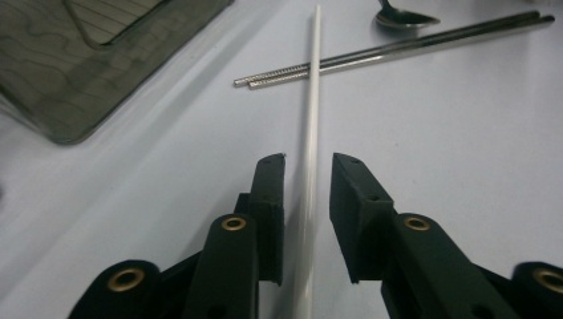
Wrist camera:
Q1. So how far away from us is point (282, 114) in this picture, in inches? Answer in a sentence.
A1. The range from the camera to point (282, 114) is 6.1 inches.

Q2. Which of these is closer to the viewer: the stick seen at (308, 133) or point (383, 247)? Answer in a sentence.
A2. Looking at the stick seen at (308, 133) and point (383, 247), the camera sits closer to point (383, 247).

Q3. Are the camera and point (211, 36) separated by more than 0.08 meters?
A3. Yes

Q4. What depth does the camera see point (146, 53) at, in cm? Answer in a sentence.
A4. The depth of point (146, 53) is 14.6 centimeters.

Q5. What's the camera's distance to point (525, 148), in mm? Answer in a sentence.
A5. Measured from the camera, point (525, 148) is 158 millimeters away.

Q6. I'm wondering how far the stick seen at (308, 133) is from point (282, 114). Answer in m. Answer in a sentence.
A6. A string stretched from point (282, 114) to the stick seen at (308, 133) would measure 0.018 meters.

